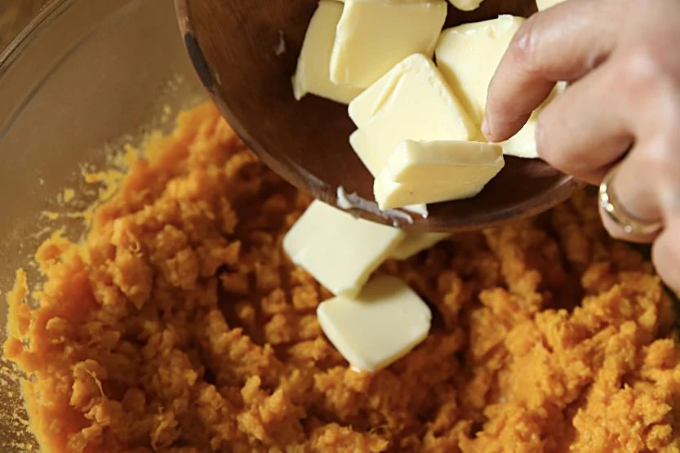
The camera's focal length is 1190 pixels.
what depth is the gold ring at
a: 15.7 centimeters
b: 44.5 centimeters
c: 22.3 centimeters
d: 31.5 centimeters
d: 31.5 centimeters
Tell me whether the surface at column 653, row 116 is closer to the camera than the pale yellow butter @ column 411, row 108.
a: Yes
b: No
a: Yes
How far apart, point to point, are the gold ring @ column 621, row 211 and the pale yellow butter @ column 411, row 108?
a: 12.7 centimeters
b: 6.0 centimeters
a: 12.7 centimeters
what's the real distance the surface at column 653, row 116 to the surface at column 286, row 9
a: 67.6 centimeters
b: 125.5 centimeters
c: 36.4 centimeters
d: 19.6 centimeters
d: 19.6 centimeters
